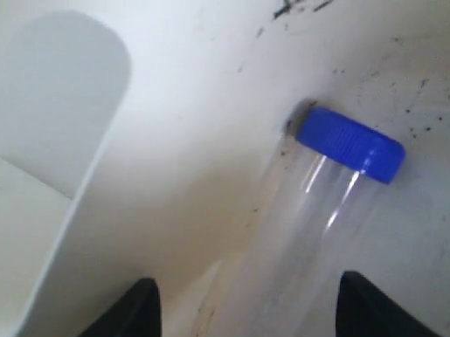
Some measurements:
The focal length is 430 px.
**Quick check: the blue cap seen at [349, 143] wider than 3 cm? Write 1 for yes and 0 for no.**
0

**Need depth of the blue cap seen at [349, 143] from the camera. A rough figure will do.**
Maybe 13 cm.

